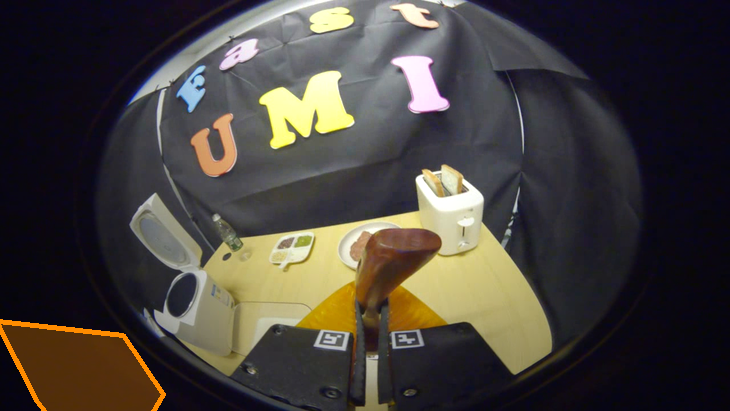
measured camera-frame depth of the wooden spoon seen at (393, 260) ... 74mm
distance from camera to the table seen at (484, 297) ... 281mm
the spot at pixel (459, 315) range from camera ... 268mm
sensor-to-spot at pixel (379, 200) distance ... 803mm
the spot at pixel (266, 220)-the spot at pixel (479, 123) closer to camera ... the spot at pixel (479, 123)
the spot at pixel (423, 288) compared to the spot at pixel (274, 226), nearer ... the spot at pixel (423, 288)
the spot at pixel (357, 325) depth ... 80mm
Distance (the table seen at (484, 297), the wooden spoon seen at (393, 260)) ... 360mm
